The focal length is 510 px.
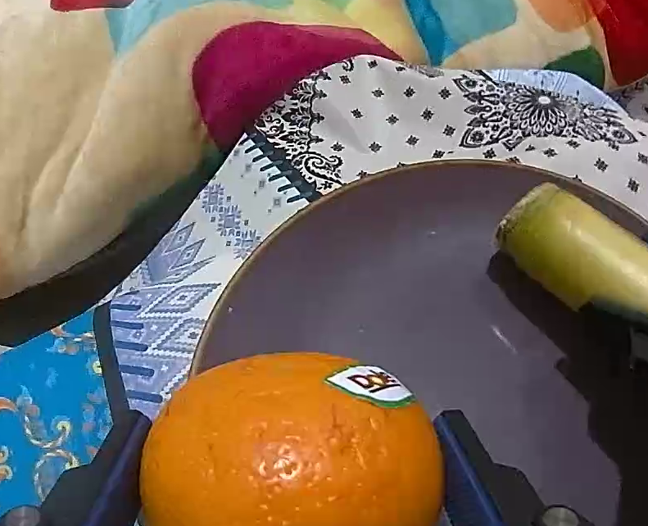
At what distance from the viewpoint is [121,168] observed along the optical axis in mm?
294

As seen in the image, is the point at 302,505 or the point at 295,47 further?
the point at 295,47

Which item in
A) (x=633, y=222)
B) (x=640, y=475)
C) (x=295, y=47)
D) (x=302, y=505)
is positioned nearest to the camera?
(x=302, y=505)

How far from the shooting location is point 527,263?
0.158m

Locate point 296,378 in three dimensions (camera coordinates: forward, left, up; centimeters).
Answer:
(9.4, 0.5, -2.2)

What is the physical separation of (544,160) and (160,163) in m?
0.222

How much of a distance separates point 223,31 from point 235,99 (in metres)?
0.048

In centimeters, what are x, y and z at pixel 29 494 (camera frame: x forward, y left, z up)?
(13.9, 10.1, -7.9)

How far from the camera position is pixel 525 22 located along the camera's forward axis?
15.44 inches

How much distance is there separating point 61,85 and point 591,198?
340 mm

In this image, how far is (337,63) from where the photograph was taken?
0.989 ft

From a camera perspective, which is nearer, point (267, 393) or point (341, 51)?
point (267, 393)

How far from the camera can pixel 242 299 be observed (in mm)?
162

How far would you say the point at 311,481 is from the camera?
77mm

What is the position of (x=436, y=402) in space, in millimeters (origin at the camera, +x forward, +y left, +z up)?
(151, -35, -43)

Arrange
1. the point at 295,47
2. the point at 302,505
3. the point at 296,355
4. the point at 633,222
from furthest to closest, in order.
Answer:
the point at 295,47 > the point at 633,222 > the point at 296,355 > the point at 302,505

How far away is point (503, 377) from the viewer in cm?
15.5

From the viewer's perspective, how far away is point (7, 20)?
34.0 centimetres

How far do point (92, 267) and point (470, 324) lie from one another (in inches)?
10.22

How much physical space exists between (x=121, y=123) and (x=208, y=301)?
0.172 metres

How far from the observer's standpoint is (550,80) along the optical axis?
39.1 centimetres

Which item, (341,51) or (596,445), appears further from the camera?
(341,51)

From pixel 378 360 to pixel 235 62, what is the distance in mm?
214
